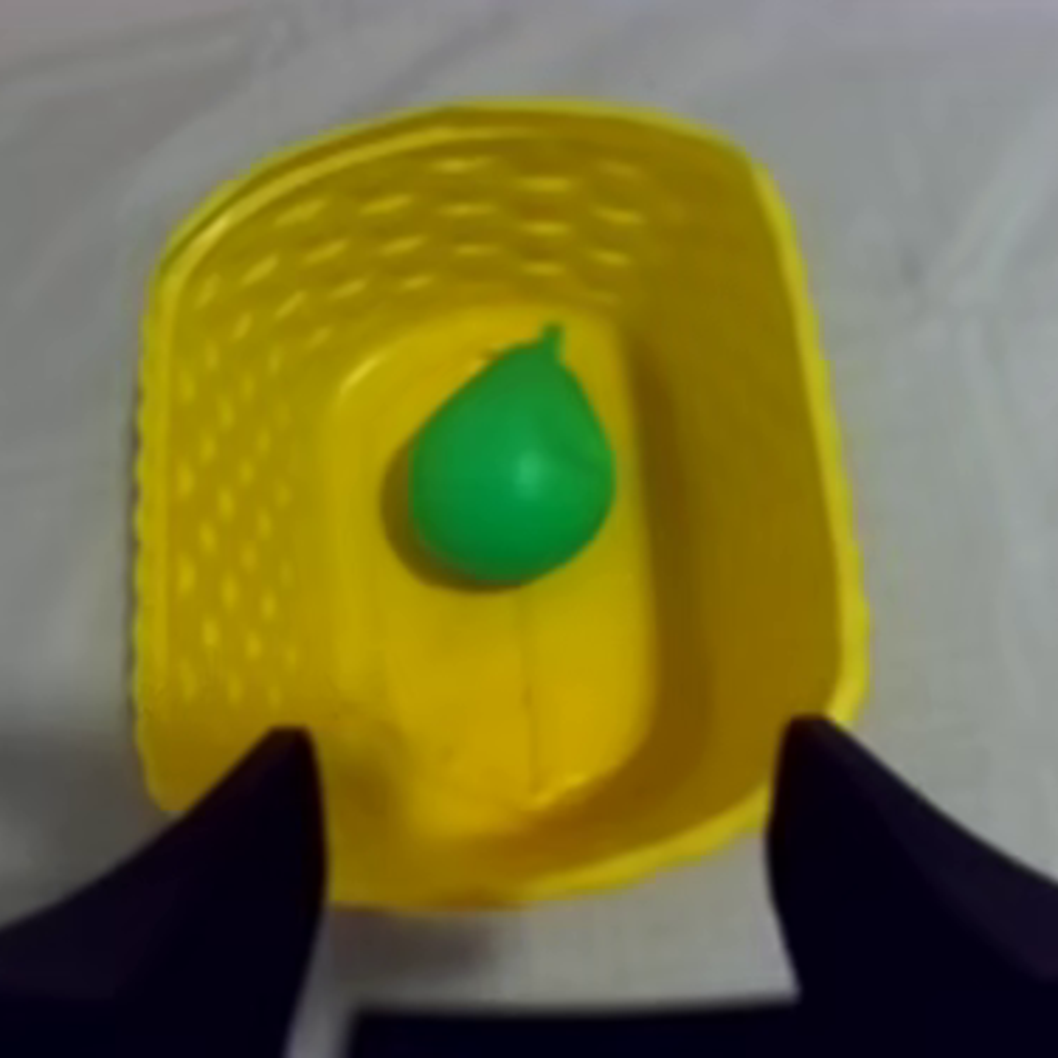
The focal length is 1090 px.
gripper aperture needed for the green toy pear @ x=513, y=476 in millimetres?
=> Maybe 69 mm.
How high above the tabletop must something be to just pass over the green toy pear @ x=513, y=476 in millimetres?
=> It reaches 72 mm.
